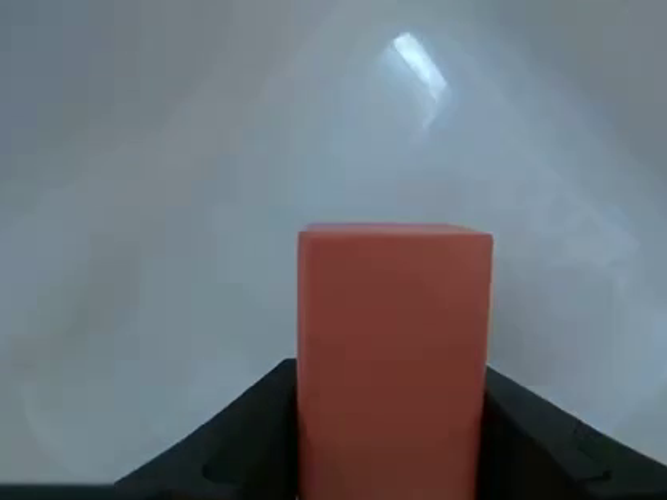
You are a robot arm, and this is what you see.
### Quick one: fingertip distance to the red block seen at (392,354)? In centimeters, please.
3.1 cm.

